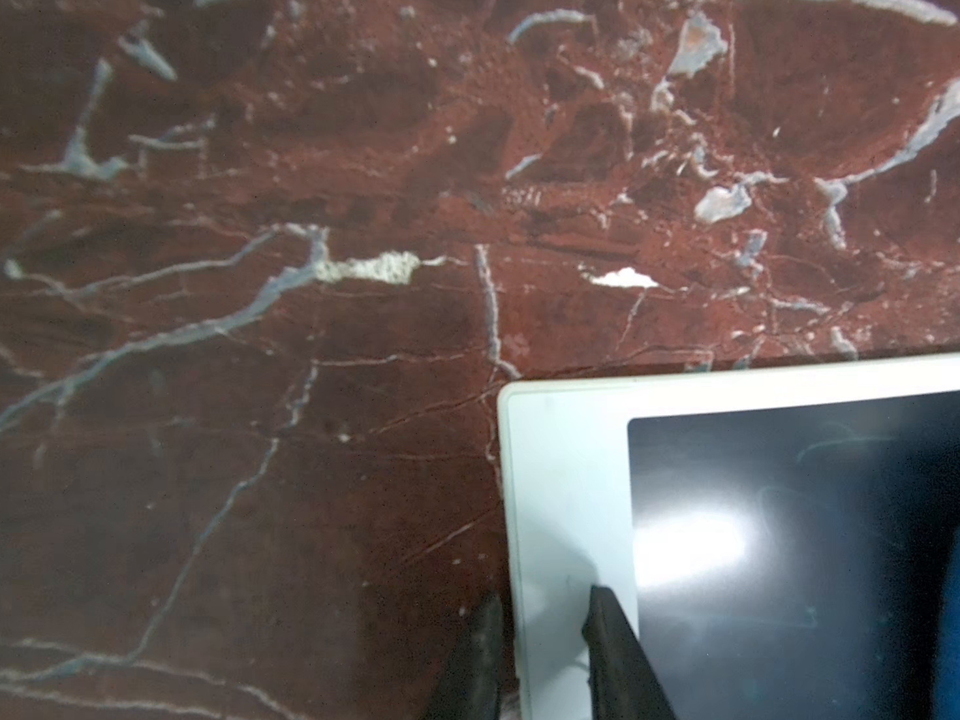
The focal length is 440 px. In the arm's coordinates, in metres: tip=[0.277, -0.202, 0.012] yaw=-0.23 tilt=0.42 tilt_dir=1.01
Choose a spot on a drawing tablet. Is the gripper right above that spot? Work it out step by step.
Drawing tablet: pixel (569, 471)
Going straight down, the gripper lands at: (543, 603)
Gap right in the image: about 0.006 m
Gap up in the image: about 0.027 m
Image right, in the arm's axes = (cos(yaw), sin(yaw)) = (cos(-0.23), sin(-0.23)) = (0.974, -0.228)
Image up, in the arm's axes = (-sin(yaw), cos(yaw)) = (0.228, 0.974)
Move = gap right * image right + gap up * image up = 0.006 * (0.974, -0.228) + 0.027 * (0.228, 0.974) = (0.012, 0.025) m
Goal = tip + move = (0.277, -0.202) + (0.012, 0.025) = (0.289, -0.177) m
Length of the move = sqrt(0.012^2 + 0.025^2) = 0.028 m
Lined up (within 0.02 m)? 0.028 >= 0.02, so no
